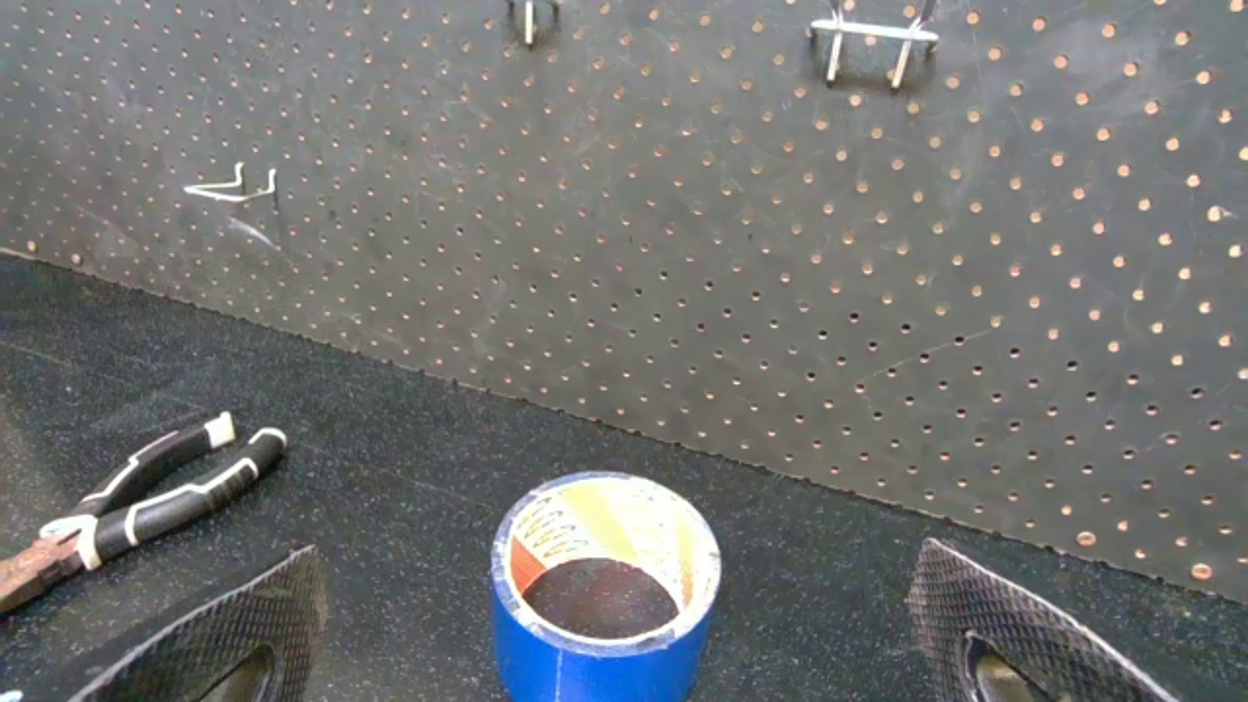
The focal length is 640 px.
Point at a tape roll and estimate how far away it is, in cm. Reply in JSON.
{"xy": [605, 543], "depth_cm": 30.2}
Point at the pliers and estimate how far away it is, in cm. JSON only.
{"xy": [110, 523], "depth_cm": 28.0}
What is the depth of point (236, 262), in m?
0.460
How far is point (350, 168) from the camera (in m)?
0.401
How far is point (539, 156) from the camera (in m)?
0.360
